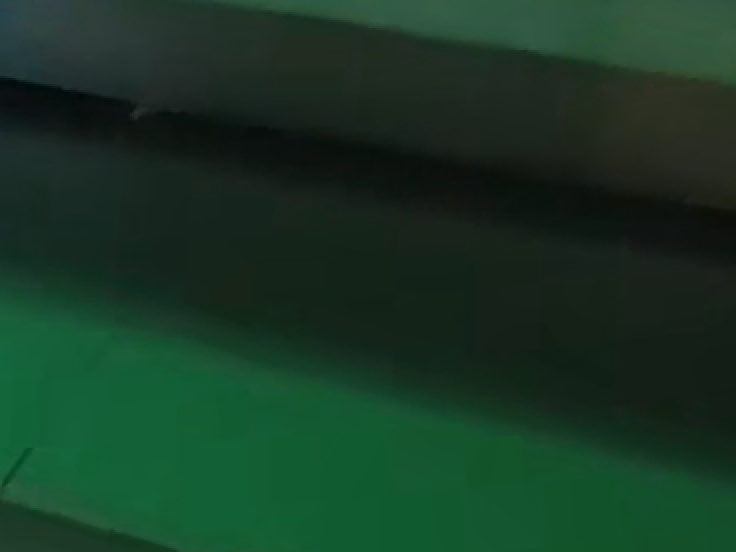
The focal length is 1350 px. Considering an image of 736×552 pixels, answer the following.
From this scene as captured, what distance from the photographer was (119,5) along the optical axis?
1739 millimetres

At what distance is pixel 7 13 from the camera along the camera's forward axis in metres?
1.78

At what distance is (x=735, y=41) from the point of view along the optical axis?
143.1 cm

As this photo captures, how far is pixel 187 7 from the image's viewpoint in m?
1.73

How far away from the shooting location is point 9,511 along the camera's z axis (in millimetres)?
576
